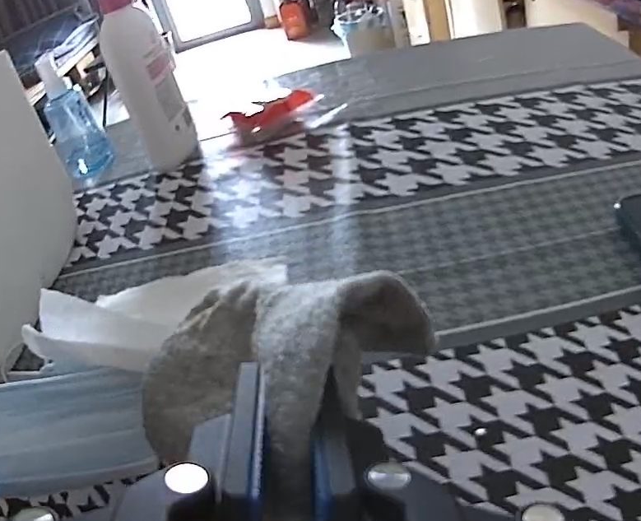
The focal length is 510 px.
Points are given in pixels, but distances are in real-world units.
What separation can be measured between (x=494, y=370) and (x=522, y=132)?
21.1 cm

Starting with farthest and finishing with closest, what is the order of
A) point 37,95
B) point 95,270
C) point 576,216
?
point 37,95, point 95,270, point 576,216

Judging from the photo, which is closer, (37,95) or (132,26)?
(132,26)

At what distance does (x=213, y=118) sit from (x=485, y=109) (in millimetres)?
267

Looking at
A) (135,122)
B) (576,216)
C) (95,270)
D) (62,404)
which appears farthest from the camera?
(135,122)

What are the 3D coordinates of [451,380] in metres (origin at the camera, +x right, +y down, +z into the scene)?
(0.057, 0.052, 0.211)

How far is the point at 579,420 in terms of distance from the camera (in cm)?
17.9

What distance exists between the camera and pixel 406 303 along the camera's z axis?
0.12 meters

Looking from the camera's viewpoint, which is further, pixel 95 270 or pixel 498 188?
pixel 95 270

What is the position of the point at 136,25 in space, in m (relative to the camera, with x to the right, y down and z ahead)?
(-0.146, -0.189, 0.356)

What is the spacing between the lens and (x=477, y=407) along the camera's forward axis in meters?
0.20

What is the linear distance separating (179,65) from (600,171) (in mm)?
3641

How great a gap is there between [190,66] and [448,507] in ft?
12.08

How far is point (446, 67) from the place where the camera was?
18.29 inches

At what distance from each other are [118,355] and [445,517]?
14.5 cm

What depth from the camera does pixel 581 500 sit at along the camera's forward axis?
0.15m

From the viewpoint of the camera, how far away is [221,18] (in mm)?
3624

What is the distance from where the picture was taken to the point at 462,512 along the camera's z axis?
7.2 cm

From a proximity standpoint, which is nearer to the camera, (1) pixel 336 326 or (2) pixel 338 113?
(1) pixel 336 326

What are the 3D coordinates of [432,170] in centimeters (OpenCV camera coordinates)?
(7.6, -6.0, 33.2)

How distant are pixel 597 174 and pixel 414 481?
0.929 ft

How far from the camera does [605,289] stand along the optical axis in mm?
224

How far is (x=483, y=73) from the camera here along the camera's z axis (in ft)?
1.43
